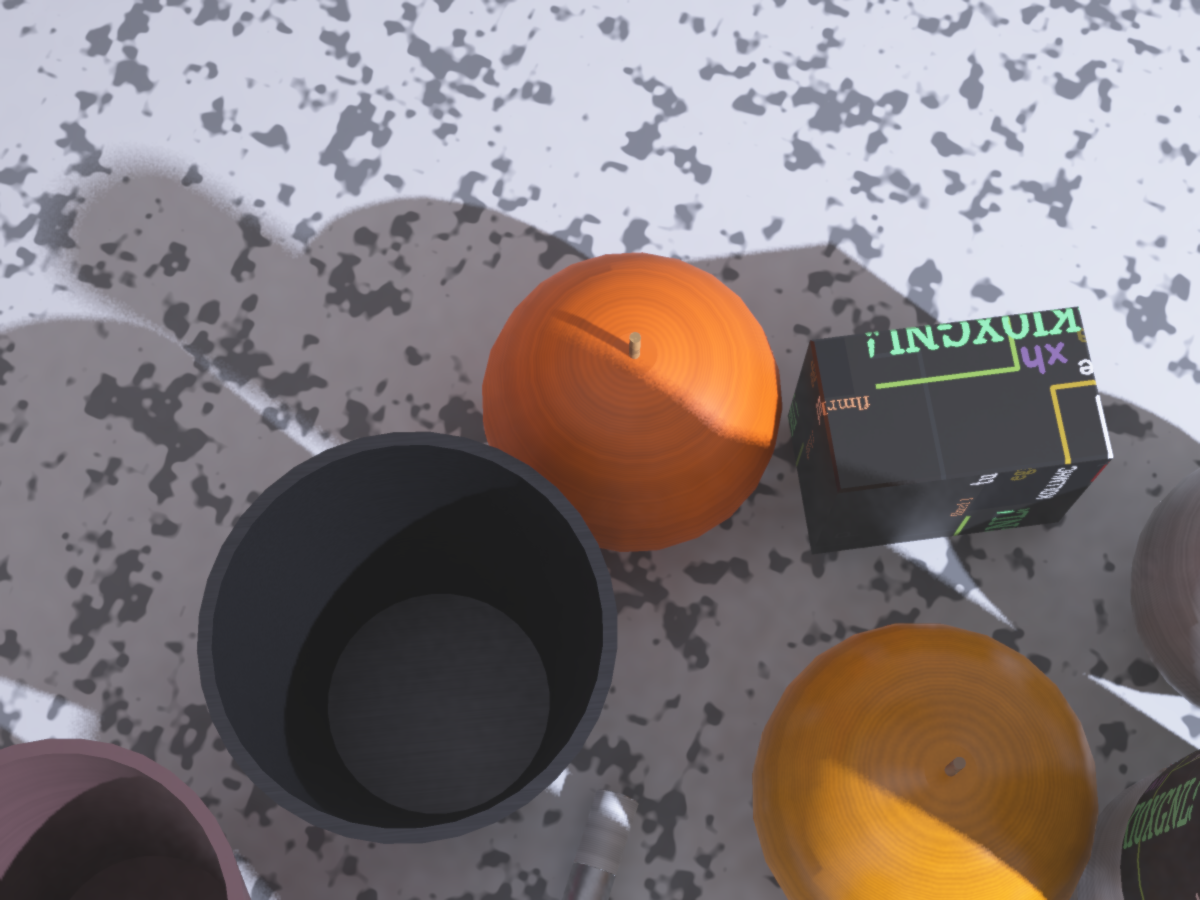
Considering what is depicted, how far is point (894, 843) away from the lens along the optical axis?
0.392 meters

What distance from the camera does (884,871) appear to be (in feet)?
1.289

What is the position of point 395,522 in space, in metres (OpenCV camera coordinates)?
(-0.047, 0.017, 0.433)

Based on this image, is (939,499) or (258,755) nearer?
(258,755)

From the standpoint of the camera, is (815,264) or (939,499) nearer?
(939,499)

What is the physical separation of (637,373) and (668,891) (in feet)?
0.415

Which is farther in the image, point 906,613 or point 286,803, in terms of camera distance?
point 906,613

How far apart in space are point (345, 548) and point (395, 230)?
10.9 centimetres

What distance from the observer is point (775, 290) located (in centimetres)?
50.2

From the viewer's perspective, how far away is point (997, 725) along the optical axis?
39.8cm

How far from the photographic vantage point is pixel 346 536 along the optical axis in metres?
0.429

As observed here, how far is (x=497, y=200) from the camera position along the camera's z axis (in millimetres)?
510

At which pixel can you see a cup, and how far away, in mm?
[407,637], 469 mm

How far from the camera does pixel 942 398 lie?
1.423 feet

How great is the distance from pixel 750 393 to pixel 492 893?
135 millimetres

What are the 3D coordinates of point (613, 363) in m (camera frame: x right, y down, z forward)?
(0.003, -0.019, 0.425)

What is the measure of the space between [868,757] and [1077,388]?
4.02 inches

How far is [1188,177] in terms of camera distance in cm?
51.2
